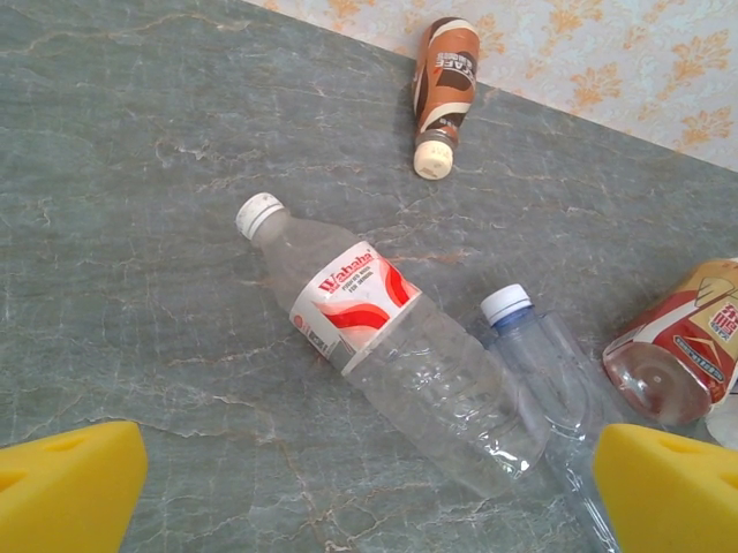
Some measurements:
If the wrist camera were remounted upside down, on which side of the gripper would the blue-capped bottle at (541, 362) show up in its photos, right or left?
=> left
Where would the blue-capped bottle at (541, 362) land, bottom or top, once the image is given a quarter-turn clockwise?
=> bottom
